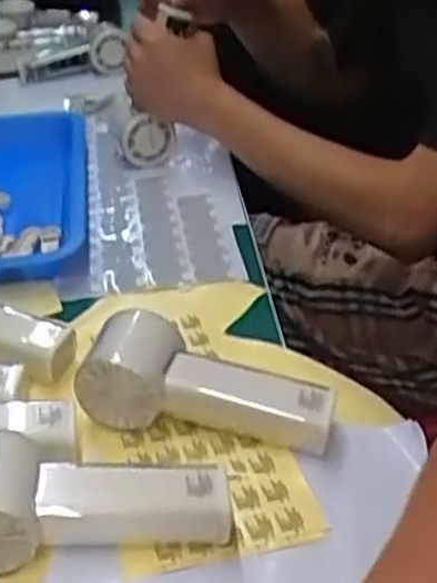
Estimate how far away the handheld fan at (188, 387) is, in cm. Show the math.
Edges: (87, 353), (321, 454)
True size ≈ 15.6 cm
Apparent size = √((321 - 87)² + (454 - 353)²) = 255 px
Focal length ≈ 830 px
Depth = focal length · true size / apparent size = 830 · 15.6 / 255 = 50.8 cm
